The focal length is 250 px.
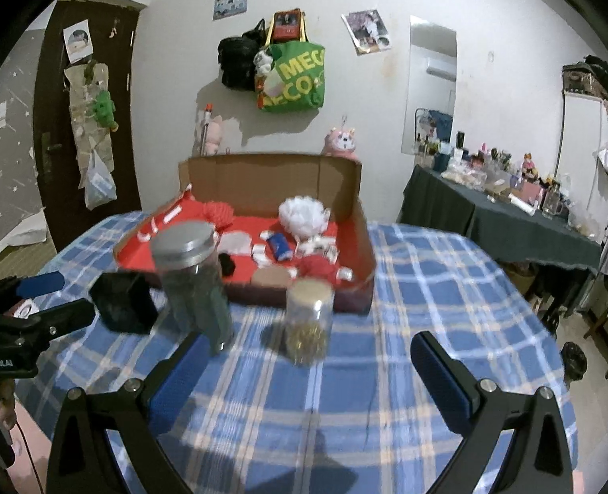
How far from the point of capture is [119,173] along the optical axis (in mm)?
1238

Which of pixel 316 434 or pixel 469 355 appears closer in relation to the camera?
pixel 316 434

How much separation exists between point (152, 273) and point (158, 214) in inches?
6.45

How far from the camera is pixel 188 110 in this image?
1190 millimetres

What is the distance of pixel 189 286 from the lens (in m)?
0.176

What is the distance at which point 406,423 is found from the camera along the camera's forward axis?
15.7cm

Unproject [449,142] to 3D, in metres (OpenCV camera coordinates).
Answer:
(0.826, -0.619, 1.135)

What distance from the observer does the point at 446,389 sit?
0.211 feet

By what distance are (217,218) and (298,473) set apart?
1.304ft

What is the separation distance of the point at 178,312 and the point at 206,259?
0.059 meters

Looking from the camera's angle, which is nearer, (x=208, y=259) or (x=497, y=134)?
(x=208, y=259)

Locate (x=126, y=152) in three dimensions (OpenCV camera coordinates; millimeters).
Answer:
(-1213, -670, 1259)

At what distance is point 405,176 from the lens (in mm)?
1282

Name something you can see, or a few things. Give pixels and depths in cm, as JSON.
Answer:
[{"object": "box", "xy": [253, 179], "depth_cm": 47.1}, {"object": "cluttered dark side table", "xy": [488, 222], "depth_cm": 66.2}, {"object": "red knit ball", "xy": [318, 266], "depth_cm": 30.6}]

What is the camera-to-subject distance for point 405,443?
5.53 inches

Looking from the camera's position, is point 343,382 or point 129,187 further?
point 129,187

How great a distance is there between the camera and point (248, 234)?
44.3cm

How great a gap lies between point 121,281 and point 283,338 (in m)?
0.195
